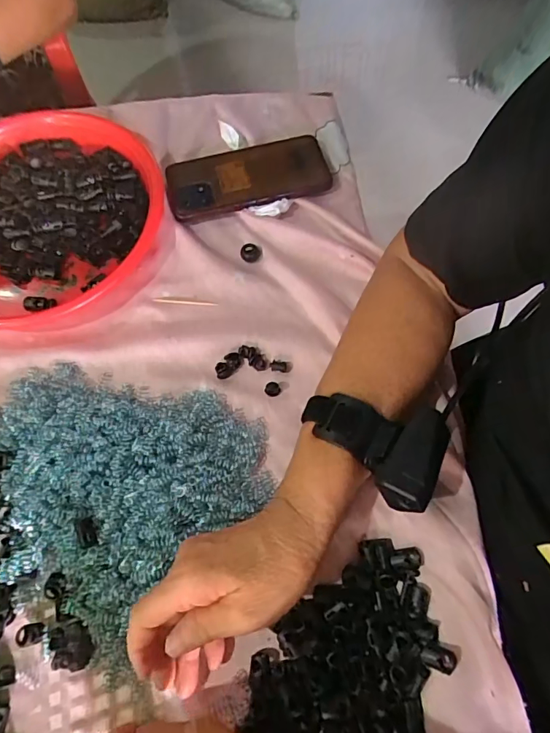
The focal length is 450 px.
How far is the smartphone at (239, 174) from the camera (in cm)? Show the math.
Opposite edges: (167, 196), (326, 162)
True span parallel to the image plane ≈ 17.0 cm
Apparent span = √((326 − 167)² + (196 − 162)²) = 163 px
Depth = focal length × true span / apparent span = 450 × 17.0 / 163 = 46.9 cm
